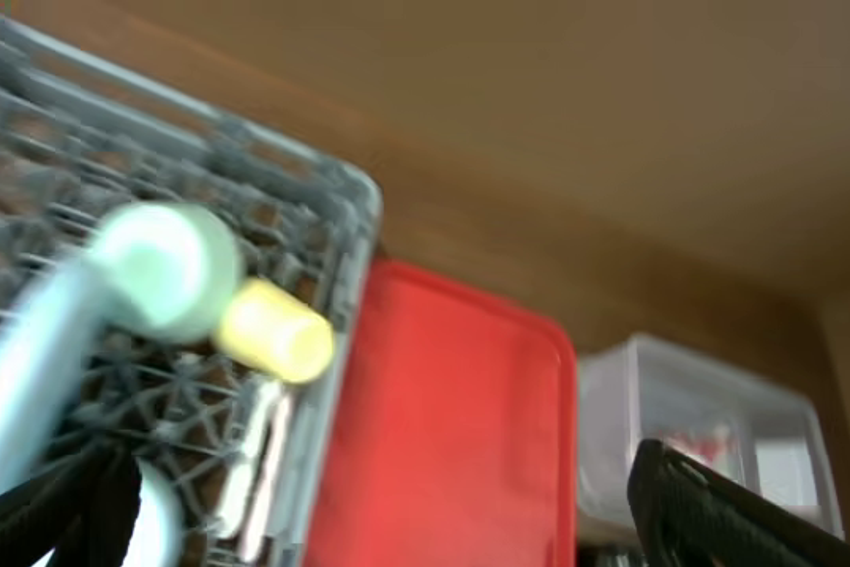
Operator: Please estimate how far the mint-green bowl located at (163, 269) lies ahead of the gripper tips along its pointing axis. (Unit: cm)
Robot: 27.4 cm
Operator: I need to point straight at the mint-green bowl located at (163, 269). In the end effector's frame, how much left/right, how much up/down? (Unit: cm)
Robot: 16.4 cm to the left and 8.3 cm down
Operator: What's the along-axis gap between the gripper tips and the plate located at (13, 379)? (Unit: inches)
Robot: 4.7 in
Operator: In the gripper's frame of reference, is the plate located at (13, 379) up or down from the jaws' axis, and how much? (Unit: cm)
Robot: 7.0 cm down
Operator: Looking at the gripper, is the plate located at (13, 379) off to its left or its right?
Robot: left
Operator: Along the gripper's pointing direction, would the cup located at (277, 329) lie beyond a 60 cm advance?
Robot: no
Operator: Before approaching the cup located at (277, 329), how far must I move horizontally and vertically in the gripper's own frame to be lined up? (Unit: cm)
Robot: 8.2 cm to the left and 12.9 cm down
